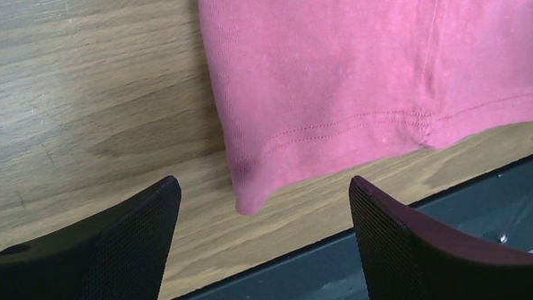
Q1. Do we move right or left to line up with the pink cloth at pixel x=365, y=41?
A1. From what I can see, right.

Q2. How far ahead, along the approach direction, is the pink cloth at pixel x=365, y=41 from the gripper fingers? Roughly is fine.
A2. 8 centimetres.

